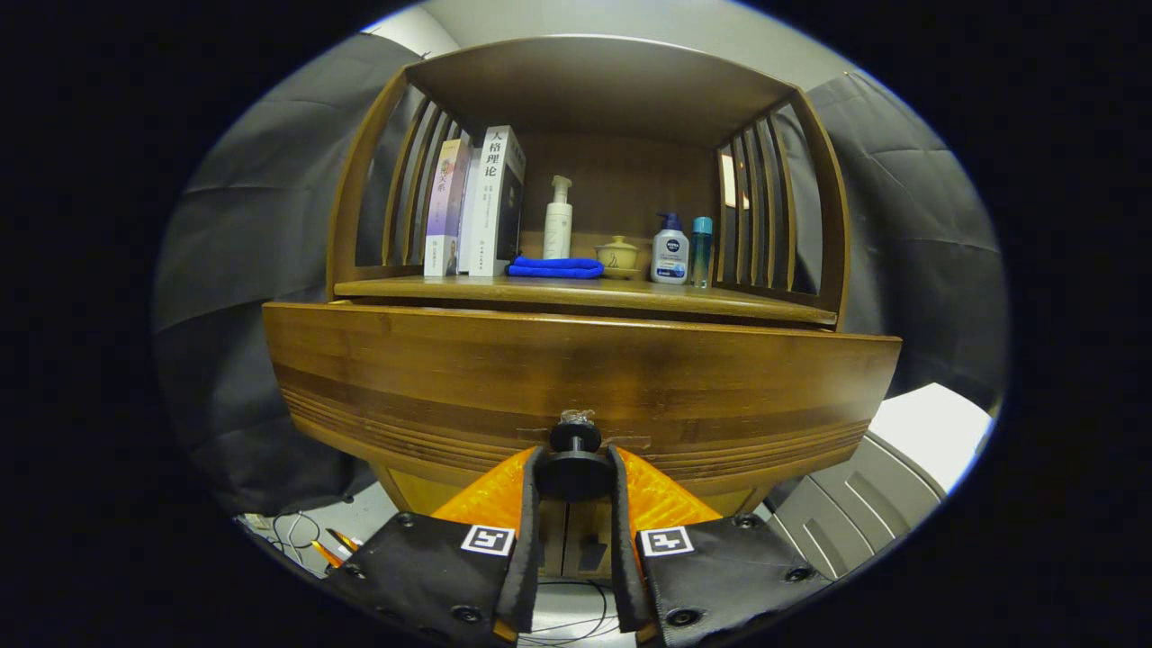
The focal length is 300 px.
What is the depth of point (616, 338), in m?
0.14
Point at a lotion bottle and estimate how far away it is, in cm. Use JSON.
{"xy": [558, 214], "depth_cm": 43.9}
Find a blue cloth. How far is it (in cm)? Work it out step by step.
Position in the image: (573, 268)
Edge pixels: (508, 266), (602, 269)
Span in the image = √((602 - 508)² + (269 - 266)²) = 94 px
Actual span ≈ 13.4 cm
Depth = focal length × actual span / span in the image = 300 × 13.4 / 94 = 42.8 cm
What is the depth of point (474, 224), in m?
0.35
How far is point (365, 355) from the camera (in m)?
0.15
